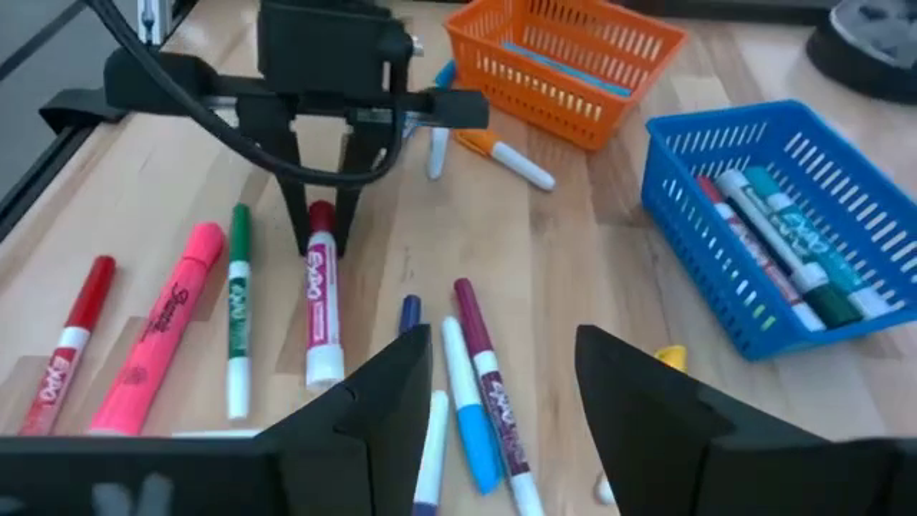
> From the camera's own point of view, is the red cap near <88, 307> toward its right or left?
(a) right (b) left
b
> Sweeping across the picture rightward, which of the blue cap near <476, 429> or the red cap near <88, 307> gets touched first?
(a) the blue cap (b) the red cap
b
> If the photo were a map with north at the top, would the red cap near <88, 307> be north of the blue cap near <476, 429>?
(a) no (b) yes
b
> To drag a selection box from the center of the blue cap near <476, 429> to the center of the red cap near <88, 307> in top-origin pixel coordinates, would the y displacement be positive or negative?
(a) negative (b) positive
a
